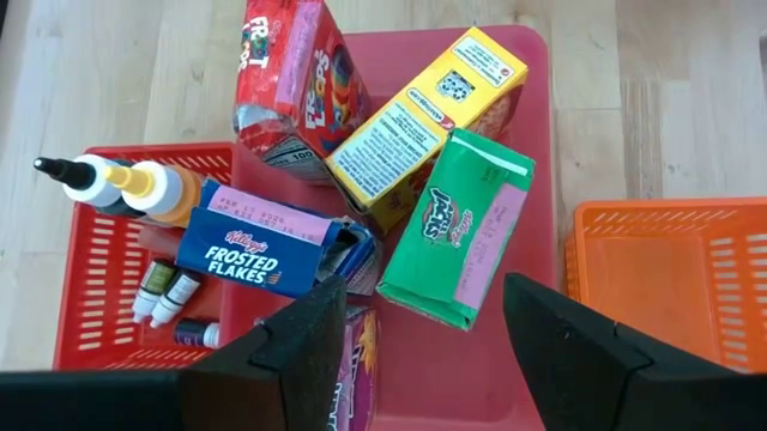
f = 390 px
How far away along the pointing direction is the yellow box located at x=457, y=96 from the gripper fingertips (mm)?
127 millimeters in the pointing direction.
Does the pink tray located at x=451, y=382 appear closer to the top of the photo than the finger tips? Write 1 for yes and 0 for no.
0.
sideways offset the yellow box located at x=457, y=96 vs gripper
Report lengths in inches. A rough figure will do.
Around 1 inch to the right.
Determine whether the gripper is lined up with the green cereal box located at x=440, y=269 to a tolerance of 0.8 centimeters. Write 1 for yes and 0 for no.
0
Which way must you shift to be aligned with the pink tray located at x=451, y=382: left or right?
The pink tray located at x=451, y=382? right.
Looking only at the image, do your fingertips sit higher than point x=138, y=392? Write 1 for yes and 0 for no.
1.
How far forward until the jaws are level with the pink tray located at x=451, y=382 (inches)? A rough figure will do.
That'd be 4 inches.
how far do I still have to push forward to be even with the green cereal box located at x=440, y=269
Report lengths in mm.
About 42 millimeters.
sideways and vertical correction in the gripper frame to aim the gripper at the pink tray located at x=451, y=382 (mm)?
Move 33 millimeters right and 137 millimeters down.
